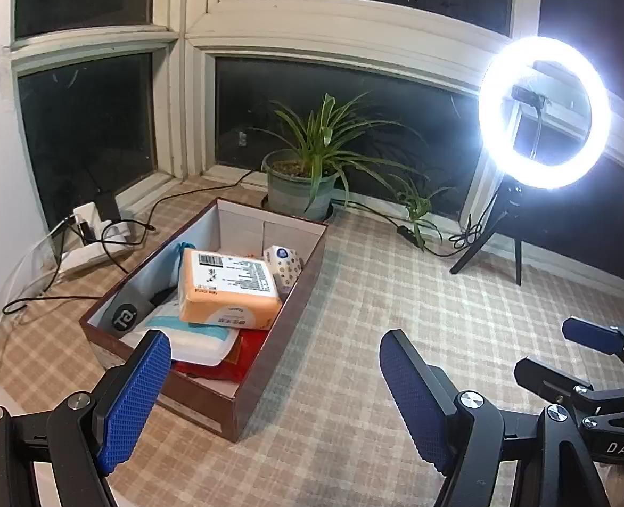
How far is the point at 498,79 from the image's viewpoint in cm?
39.2

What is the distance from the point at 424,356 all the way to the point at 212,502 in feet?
1.078

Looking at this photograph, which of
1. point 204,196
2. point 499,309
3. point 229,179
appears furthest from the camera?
point 229,179

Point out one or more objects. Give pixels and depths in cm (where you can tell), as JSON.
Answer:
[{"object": "ring light", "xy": [546, 113]}, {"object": "potted plant", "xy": [303, 180]}, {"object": "power strip", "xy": [81, 258], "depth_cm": 42.5}, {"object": "orange wipes pack", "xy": [229, 289], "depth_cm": 32.8}, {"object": "brown box", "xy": [271, 334], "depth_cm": 31.1}, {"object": "red packet", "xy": [229, 361]}]

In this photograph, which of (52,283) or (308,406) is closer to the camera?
(308,406)

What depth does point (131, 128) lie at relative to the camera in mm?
600

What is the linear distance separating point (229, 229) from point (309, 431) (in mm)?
345

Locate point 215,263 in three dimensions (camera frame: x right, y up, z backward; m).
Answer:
(-0.107, -0.011, -0.352)

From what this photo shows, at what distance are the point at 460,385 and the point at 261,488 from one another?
11.27 inches

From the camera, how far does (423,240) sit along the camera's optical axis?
644 mm

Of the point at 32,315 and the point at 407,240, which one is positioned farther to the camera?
the point at 407,240

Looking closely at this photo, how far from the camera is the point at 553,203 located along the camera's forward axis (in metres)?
0.621

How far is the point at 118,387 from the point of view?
2.91 inches

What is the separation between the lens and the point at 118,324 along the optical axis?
0.333 metres

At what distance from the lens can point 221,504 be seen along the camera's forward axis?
0.788 feet

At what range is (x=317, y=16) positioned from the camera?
1.666ft

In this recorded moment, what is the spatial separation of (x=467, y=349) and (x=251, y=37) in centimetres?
69.2

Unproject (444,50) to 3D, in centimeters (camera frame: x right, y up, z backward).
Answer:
(25.6, 36.8, -48.5)
